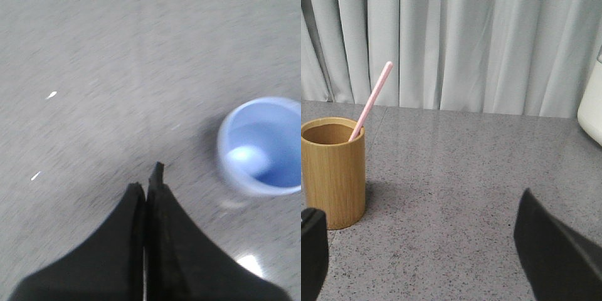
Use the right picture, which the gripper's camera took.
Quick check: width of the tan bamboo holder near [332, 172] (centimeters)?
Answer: 7.7 cm
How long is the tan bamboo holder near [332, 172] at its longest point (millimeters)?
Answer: 151 mm
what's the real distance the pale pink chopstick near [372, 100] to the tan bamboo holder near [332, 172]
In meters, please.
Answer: 0.101 m
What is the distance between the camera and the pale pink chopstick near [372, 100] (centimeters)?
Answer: 38.2 cm
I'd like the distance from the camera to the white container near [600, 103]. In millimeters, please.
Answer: 639 mm
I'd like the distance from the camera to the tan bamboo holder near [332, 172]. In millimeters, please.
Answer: 376 mm
